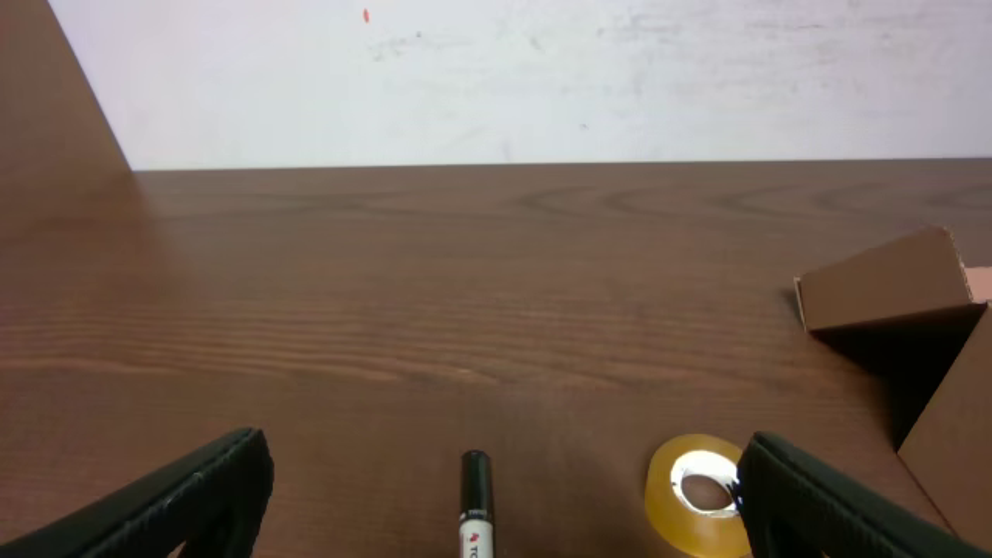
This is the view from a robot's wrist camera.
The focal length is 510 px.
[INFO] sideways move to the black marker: Left by 0.4 inches
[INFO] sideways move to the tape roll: Right by 3.5 inches
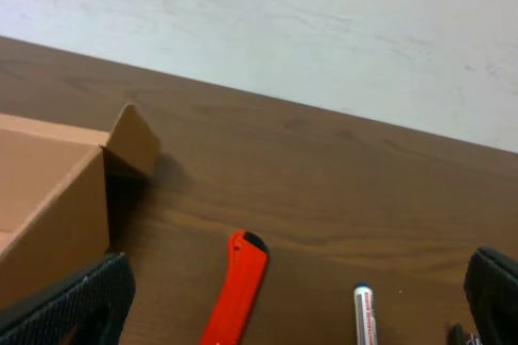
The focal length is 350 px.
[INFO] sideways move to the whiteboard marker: Right by 2.1 inches
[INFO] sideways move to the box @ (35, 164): Left by 7.4 inches
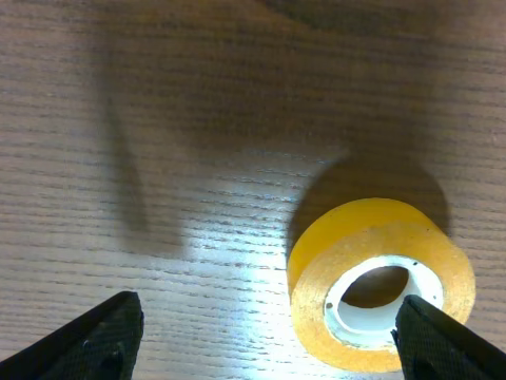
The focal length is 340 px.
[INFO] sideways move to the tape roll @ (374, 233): Right by 1.2 inches
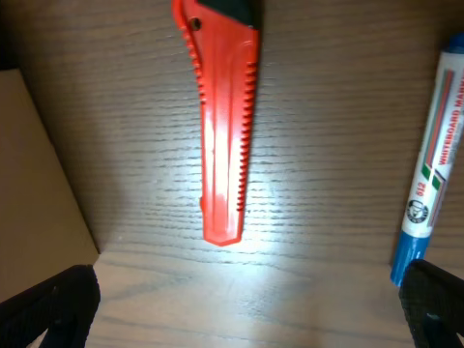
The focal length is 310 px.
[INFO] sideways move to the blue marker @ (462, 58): Right by 3.5 inches
